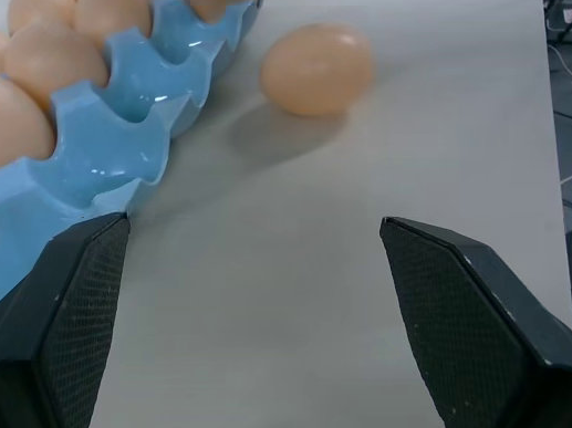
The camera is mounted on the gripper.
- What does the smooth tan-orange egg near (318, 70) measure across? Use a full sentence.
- Side to side, the width of the smooth tan-orange egg near (318, 70) is about 4.7 cm.
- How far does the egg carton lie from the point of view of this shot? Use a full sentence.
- Relative to the camera, the egg carton sits at a depth of 17.9 cm.
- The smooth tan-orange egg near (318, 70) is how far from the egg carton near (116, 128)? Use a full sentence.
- Between the egg carton near (116, 128) and the smooth tan-orange egg near (318, 70), the distance is 8.6 cm.
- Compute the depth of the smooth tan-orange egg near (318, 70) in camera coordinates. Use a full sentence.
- The range from the camera to the smooth tan-orange egg near (318, 70) is 17.9 cm.
